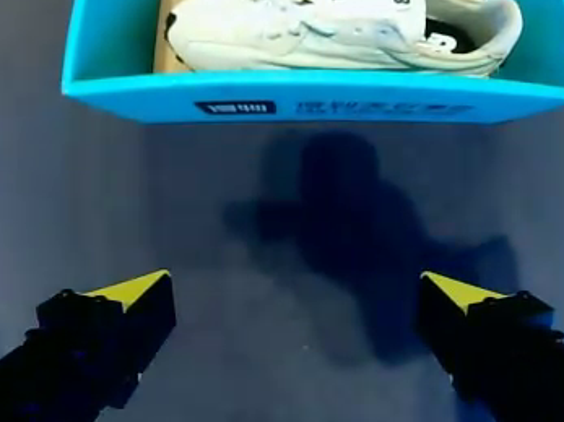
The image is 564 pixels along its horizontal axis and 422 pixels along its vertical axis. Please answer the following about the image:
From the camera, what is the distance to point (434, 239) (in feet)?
1.060

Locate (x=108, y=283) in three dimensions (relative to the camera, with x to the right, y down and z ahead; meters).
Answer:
(-0.187, 0.085, 0.334)

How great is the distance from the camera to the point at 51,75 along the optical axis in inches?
12.06

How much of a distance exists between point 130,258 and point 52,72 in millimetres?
231

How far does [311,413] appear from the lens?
1.146ft

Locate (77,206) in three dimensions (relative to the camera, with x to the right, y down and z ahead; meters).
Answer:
(-0.221, 0.004, 0.324)

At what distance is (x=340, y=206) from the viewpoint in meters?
0.320

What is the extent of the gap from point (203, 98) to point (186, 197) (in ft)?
0.444

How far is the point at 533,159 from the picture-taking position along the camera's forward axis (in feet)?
1.023

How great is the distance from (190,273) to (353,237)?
16.2cm

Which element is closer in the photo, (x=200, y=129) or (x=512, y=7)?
(x=512, y=7)

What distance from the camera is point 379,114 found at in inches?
10.63

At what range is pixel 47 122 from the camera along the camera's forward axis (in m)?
0.313

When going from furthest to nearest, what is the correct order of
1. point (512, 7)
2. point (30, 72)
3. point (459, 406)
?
point (459, 406), point (30, 72), point (512, 7)

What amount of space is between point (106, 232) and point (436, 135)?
35.2 centimetres

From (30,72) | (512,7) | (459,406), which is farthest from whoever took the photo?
(459,406)

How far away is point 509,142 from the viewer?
31.0 centimetres

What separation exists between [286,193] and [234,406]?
0.835 ft

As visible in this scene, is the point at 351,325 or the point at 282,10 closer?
the point at 282,10

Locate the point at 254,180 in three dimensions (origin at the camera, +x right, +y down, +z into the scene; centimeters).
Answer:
(-2.6, -2.8, 31.8)

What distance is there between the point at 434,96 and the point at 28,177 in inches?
16.44

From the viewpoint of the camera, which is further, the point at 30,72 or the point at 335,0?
the point at 30,72

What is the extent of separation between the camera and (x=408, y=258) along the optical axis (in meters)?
0.325
